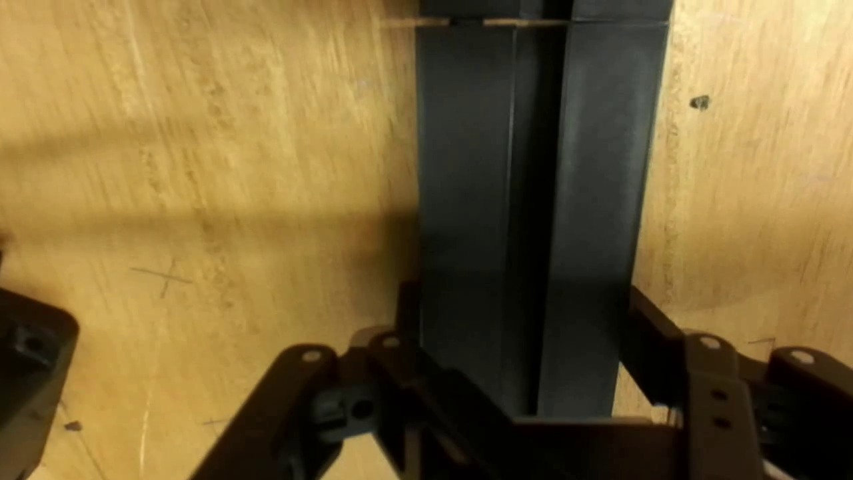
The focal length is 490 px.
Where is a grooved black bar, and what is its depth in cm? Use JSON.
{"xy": [614, 51], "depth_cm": 12.3}
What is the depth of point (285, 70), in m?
0.136
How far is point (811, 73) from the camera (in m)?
0.145
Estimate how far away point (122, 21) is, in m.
0.129
